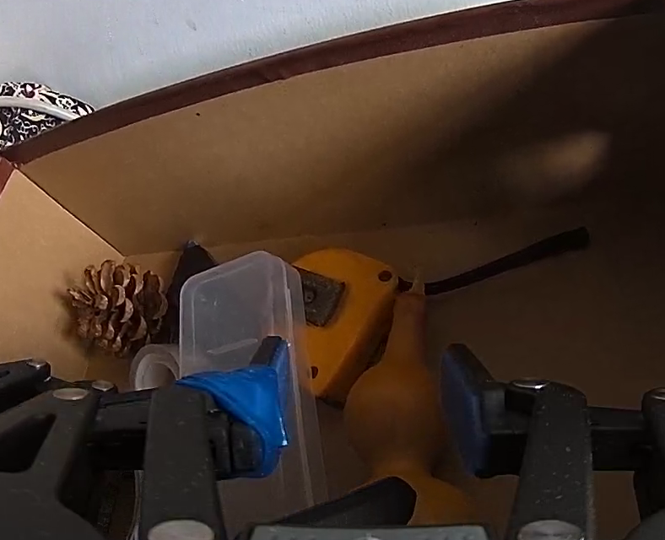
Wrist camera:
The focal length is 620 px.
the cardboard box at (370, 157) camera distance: 25.3 centimeters
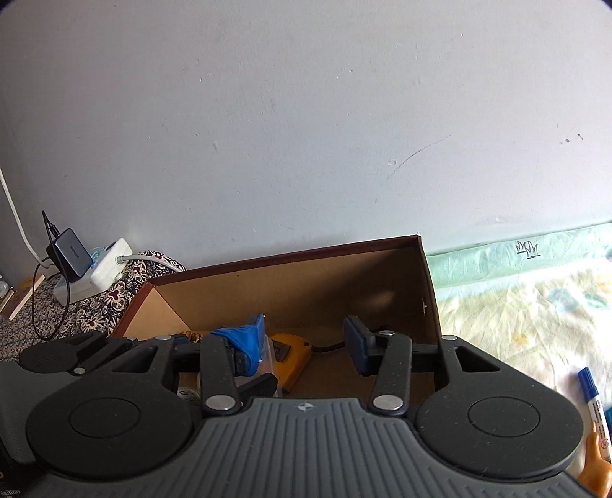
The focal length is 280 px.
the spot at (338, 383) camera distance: 26.2 centimeters
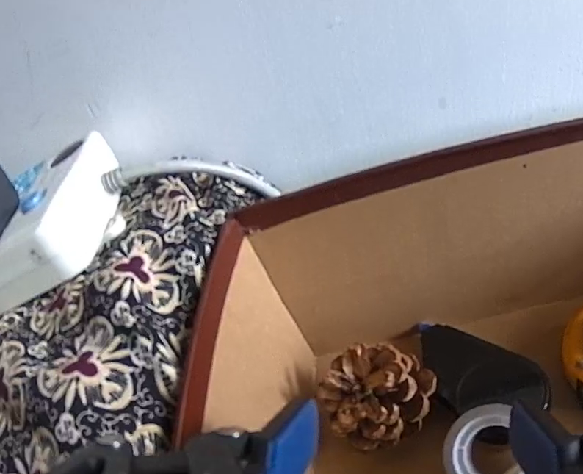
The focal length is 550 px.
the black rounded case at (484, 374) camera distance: 23.8 centimeters
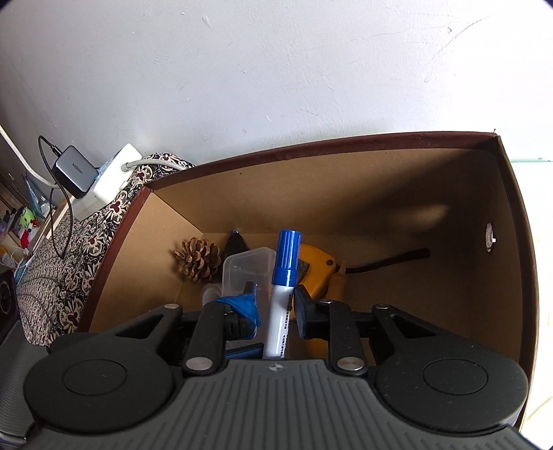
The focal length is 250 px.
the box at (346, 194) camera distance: 18.9 centimeters
